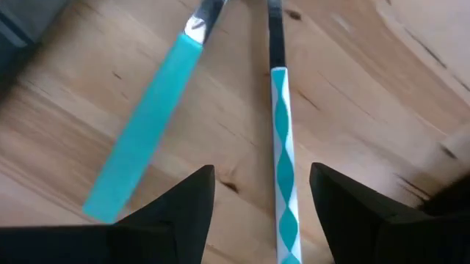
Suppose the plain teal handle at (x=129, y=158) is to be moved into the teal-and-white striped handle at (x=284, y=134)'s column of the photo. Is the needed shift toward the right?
Yes.
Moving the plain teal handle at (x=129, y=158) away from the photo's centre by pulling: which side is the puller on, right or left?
Left.
